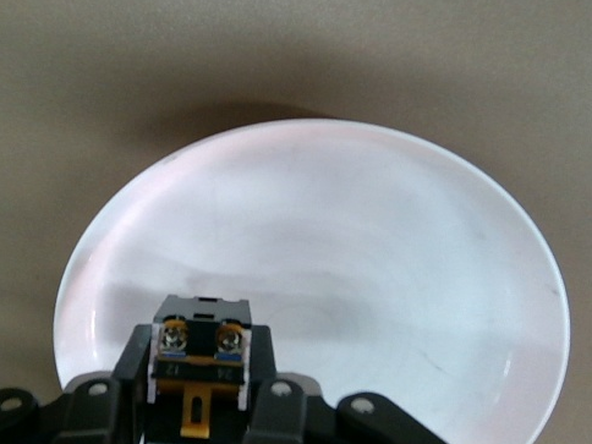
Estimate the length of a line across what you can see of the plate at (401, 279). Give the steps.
Actual span ~ 16.9 cm
Opposite edges: (88, 228), (569, 327)
Apparent span = sqrt((569 - 88)**2 + (327 - 228)**2) = 491 px
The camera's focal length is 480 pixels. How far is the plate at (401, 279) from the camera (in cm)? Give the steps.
Distance = focal length * actual span / apparent span = 480 * 16.9 / 491 = 16.5 cm
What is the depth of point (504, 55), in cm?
15.5
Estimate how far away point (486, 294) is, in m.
0.174
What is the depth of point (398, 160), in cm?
15.8
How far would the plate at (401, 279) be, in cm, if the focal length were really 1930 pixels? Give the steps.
Distance = focal length * actual span / apparent span = 1930 * 16.9 / 491 = 66.4 cm
